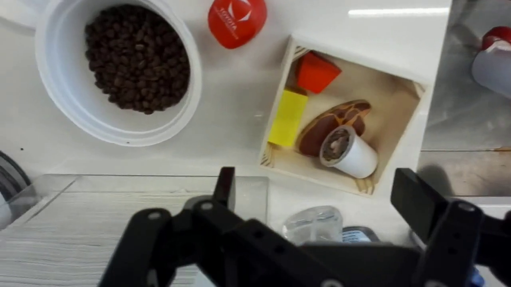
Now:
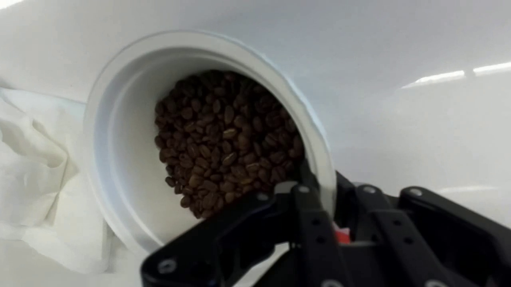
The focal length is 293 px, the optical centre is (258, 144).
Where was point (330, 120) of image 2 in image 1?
out of view
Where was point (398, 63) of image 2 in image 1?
out of view
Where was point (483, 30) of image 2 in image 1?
out of view
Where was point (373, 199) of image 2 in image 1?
on the gripper
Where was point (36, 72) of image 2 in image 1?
out of view
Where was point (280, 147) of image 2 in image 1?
moved
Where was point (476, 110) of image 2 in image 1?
out of view
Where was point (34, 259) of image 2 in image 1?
out of view
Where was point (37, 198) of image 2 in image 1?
out of view
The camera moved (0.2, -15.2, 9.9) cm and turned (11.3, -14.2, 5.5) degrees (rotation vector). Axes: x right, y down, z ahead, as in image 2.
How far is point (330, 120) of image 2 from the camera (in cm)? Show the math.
In image 1: out of view, so can't triangulate
Depth by eye ≈ 18.9 cm
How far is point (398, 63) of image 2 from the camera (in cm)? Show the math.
In image 1: out of view, so can't triangulate
Depth by eye ≈ 17.1 cm
